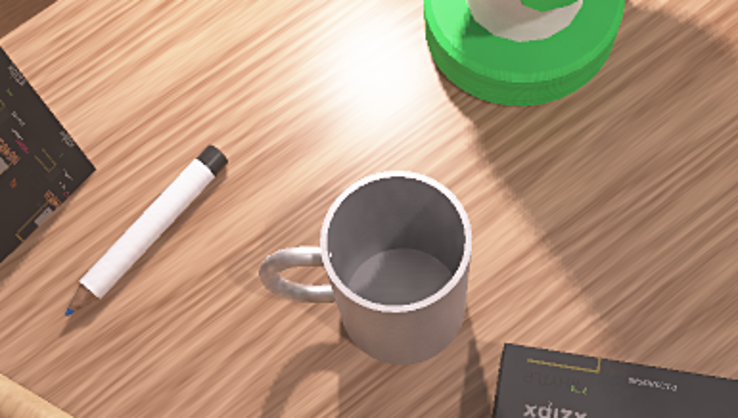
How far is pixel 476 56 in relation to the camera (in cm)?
54.9

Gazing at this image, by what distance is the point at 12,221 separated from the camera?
1.770 ft

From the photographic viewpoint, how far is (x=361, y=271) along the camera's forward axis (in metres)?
0.534

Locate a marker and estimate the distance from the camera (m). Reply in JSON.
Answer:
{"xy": [148, 227], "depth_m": 0.542}

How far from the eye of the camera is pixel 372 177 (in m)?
0.451

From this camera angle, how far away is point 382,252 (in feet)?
1.765

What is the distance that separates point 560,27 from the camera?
550 mm

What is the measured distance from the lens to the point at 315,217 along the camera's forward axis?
554 mm

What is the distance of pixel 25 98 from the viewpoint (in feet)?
1.600
